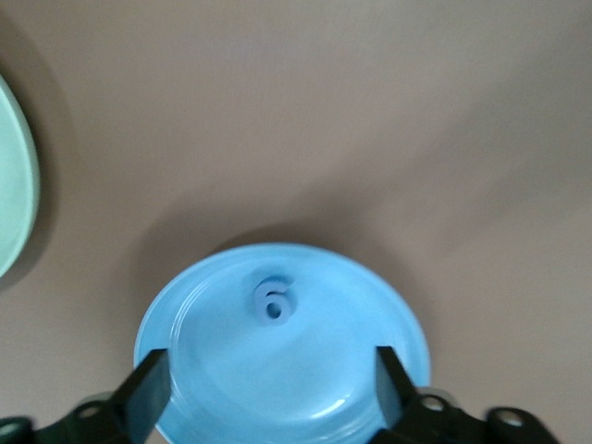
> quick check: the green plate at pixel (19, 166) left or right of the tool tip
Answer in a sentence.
With respect to the fingers, the green plate at pixel (19, 166) is located on the left.
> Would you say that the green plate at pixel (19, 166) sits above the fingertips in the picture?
Yes.
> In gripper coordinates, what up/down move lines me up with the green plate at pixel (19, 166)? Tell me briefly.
Go 9 cm up.
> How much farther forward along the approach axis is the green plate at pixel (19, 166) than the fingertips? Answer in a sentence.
The remaining forward travel before the fingers are even with the green plate at pixel (19, 166) is 6 cm.
